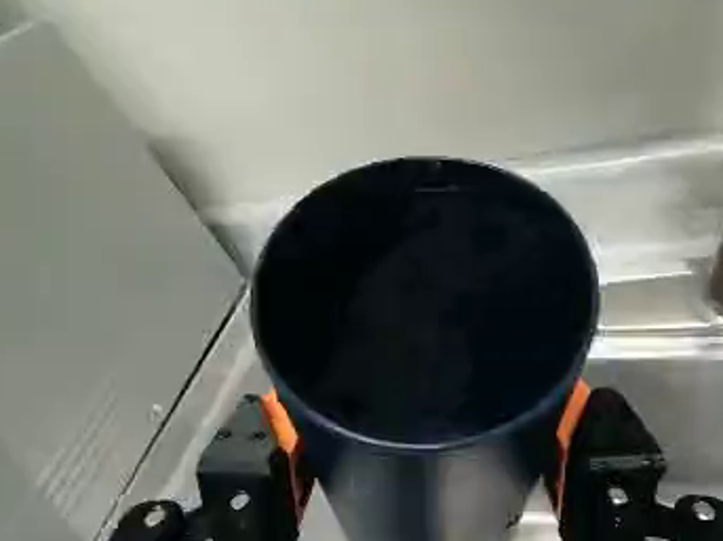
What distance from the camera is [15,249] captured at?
0.377m

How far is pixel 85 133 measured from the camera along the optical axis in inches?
16.88

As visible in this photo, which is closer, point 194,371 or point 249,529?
point 249,529

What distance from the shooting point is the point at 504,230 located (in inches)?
5.11

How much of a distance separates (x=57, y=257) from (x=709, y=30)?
503 millimetres

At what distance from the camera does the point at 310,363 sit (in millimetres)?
141

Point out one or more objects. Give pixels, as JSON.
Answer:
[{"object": "cup", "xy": [433, 481]}]

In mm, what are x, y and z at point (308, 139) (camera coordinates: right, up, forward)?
(-50, 127, 508)

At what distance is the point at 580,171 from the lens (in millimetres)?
415

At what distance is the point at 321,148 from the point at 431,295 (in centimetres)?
38.8

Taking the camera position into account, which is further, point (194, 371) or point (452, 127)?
point (194, 371)

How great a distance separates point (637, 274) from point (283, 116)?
0.357m

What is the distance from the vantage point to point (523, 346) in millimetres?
140

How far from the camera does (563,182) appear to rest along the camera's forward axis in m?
0.425

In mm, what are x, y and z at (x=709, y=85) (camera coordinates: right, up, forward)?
(267, 143, 360)

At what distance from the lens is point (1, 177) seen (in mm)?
373

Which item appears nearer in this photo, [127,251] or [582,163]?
[582,163]

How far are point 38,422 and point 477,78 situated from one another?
41.7 centimetres
